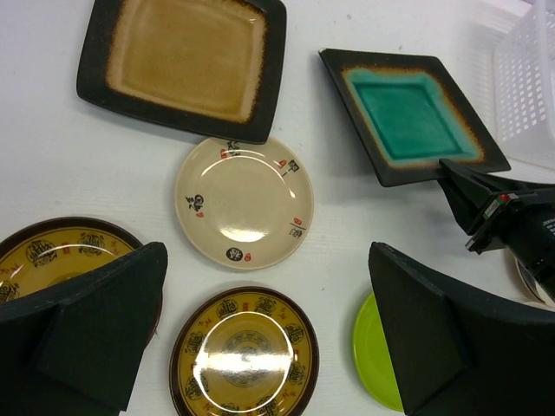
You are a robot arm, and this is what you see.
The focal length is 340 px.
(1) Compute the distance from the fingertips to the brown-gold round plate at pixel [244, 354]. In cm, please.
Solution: 23.0 cm
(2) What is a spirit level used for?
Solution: Checking whether a surface is level
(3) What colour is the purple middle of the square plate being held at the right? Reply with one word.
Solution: Green
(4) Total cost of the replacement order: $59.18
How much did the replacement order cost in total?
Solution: The replacement order cost $59.18 in total.
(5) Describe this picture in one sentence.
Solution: Several round and square dishes are laid out on a white surface, with a second black gripper at the right holding the edge of one square plate and dark gripper jaws in the foreground.
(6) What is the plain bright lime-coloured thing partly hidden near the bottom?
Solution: A green plate
